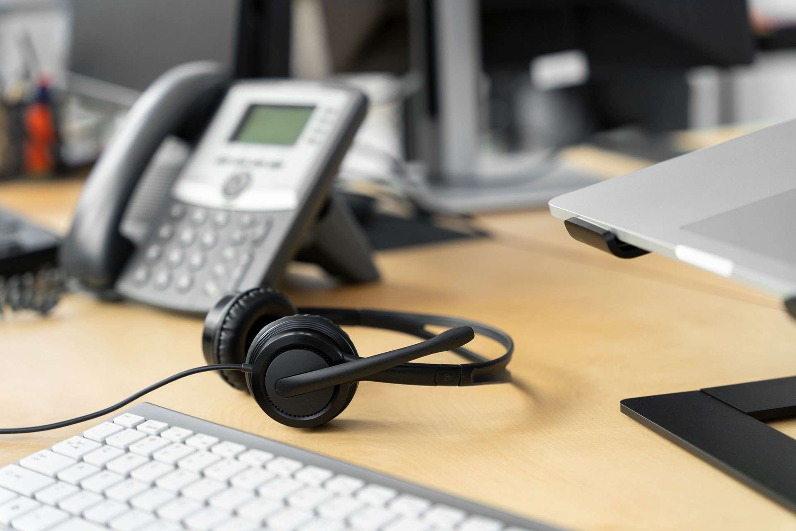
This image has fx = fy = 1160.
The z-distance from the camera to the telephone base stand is 31.8 inches.
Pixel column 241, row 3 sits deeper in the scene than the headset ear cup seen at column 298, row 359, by 13.9 inches.
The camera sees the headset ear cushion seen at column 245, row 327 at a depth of 23.8 inches.
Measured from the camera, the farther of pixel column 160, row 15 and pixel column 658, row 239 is pixel column 160, row 15.
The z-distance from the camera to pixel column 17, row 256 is 33.5 inches.
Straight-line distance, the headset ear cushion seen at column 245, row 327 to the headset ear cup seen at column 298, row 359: 2.7 inches.
